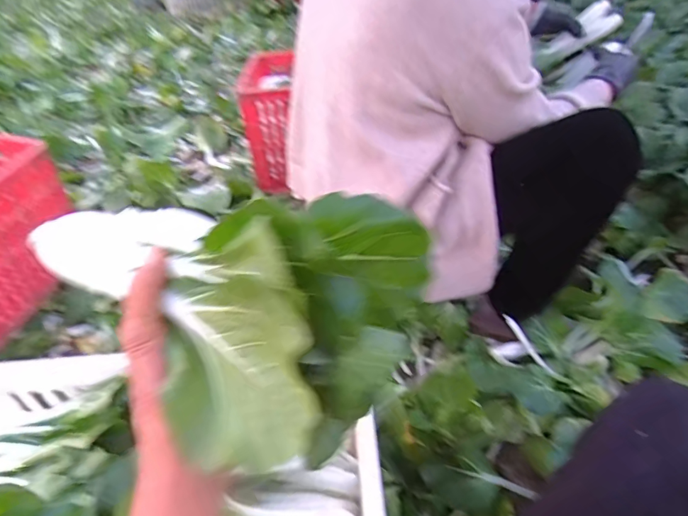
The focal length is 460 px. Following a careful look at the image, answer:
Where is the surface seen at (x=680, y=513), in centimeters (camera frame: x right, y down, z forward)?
(25.3, 19.2, 34.4)

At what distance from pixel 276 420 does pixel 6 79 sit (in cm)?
240.8

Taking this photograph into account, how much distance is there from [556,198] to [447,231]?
0.279 m

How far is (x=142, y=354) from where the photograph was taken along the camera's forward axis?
0.271m

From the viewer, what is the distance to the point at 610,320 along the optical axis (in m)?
0.806

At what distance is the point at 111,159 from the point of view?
1.605m

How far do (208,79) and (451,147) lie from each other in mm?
1720

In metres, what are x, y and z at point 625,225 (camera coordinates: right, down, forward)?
(0.655, -0.075, 1.067)

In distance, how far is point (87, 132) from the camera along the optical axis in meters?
1.666

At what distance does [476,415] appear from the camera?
66.0cm

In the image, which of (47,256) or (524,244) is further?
(524,244)

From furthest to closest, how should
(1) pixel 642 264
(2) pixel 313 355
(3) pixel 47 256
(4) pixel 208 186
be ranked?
(4) pixel 208 186, (1) pixel 642 264, (3) pixel 47 256, (2) pixel 313 355

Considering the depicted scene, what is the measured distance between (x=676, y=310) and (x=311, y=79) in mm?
776

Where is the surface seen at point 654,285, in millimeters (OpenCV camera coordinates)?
(582, 51, 859)

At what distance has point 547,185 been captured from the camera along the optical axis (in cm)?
85.8

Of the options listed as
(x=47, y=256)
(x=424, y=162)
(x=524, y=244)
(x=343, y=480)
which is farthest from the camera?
(x=524, y=244)

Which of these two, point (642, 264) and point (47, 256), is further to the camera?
point (642, 264)

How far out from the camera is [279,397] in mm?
241

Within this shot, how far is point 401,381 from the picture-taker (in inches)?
34.26

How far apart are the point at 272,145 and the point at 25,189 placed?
57.2 centimetres

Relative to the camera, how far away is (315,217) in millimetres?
307

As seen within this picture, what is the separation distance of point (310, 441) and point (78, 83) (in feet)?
7.450

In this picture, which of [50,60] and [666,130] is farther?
[50,60]
